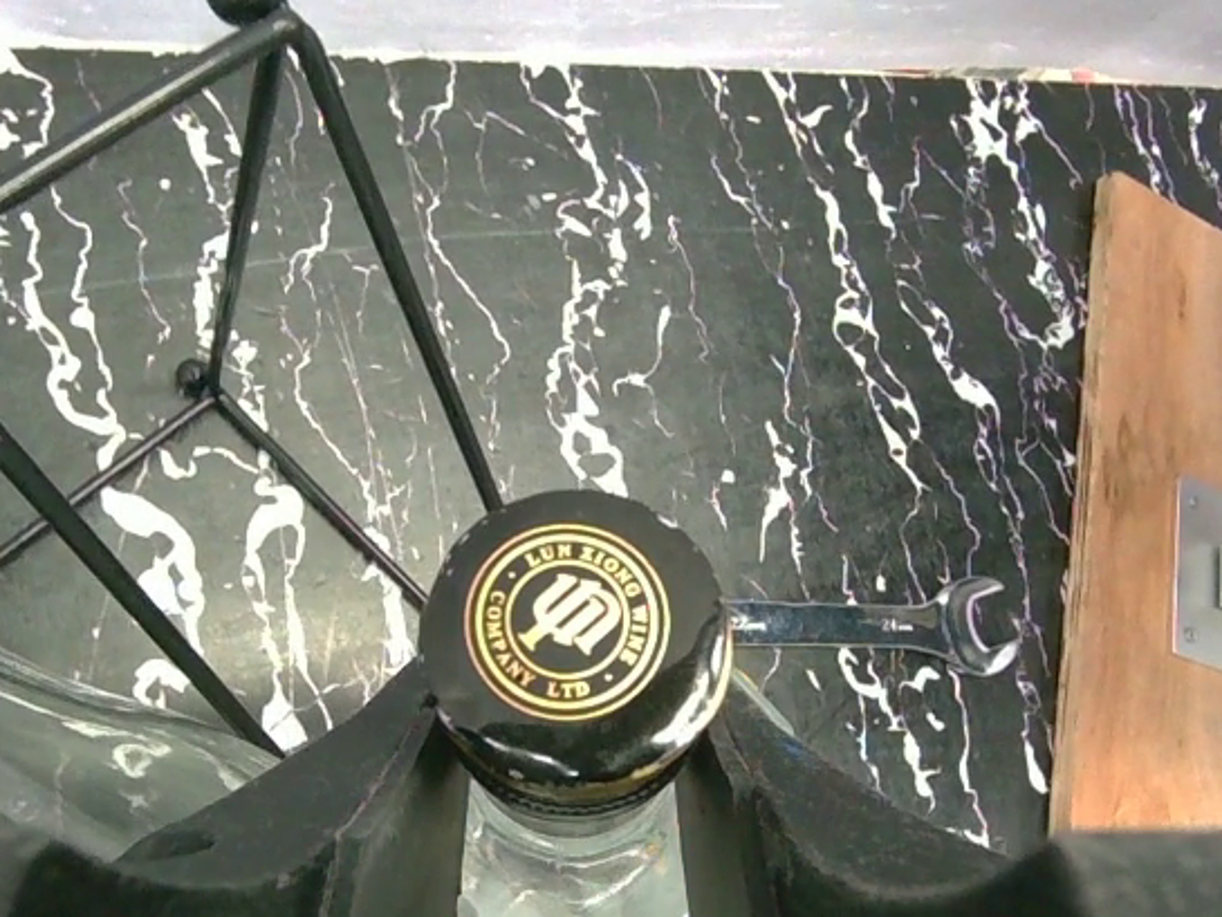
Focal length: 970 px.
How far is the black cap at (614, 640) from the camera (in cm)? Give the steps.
True size ≈ 3.1 cm
Edge pixels: (433, 694), (721, 609)
Size in pixels = √((721 - 433)² + (694 - 609)²) = 300 px
Depth = focal length × true size / size in pixels = 970 × 3.1 / 300 = 10.0 cm
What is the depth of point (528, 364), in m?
0.394
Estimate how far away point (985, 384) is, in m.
0.495
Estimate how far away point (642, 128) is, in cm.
43.7
